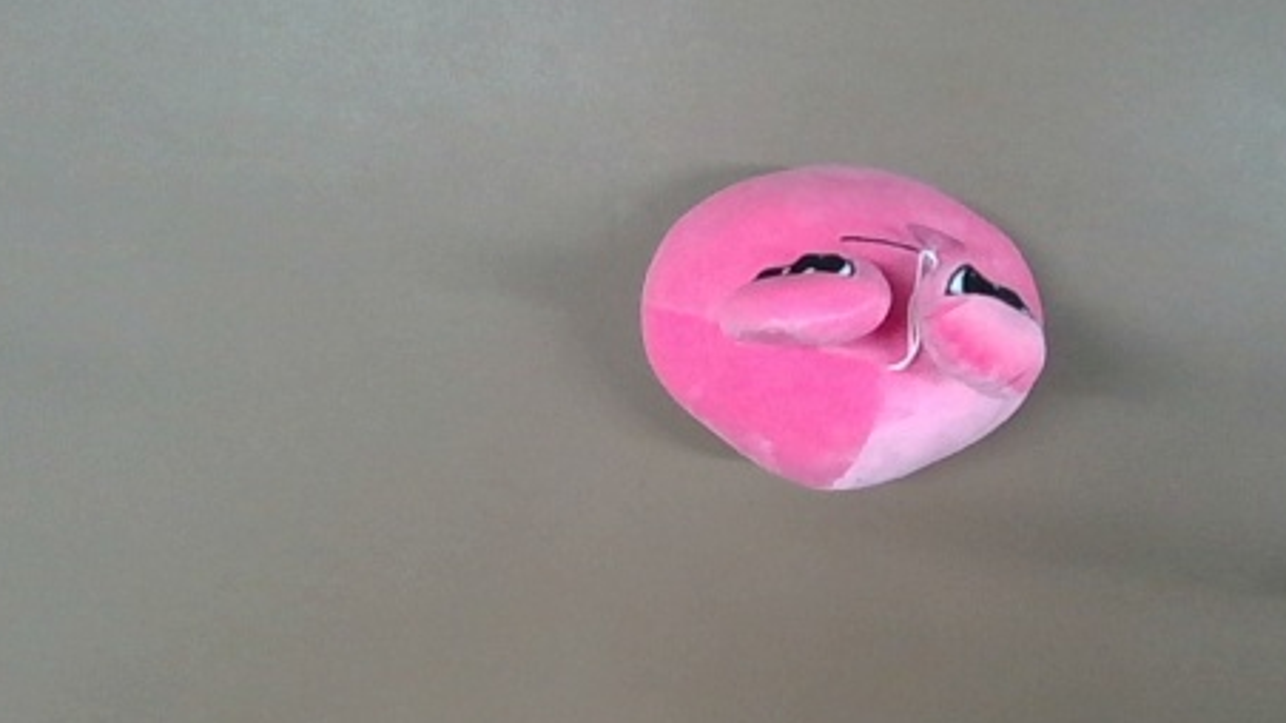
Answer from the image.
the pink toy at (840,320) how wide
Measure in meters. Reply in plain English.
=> 0.172 m wide.
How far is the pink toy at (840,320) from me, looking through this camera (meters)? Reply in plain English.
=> 0.397 m from the camera.
